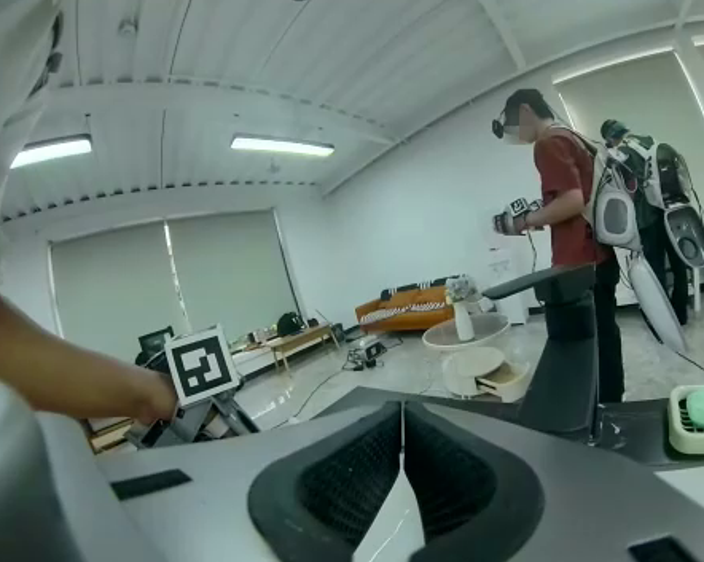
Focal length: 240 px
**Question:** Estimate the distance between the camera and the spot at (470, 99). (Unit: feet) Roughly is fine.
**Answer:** In this image, the depth of the spot at (470, 99) is roughly 7 feet.

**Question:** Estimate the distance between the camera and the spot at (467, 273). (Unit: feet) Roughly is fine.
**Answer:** In this image, the depth of the spot at (467, 273) is roughly 10 feet.

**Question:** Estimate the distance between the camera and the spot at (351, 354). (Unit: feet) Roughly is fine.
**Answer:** In this image, the depth of the spot at (351, 354) is roughly 9 feet.

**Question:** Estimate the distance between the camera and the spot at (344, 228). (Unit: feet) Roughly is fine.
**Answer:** In this image, the depth of the spot at (344, 228) is roughly 15 feet.

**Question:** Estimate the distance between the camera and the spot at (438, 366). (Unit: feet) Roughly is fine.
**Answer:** In this image, the depth of the spot at (438, 366) is roughly 7 feet.

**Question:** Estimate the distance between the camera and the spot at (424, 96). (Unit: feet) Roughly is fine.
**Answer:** In this image, the depth of the spot at (424, 96) is roughly 8 feet.

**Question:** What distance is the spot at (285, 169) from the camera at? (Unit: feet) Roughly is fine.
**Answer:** The distance between the lens and the spot at (285, 169) is 12 feet.

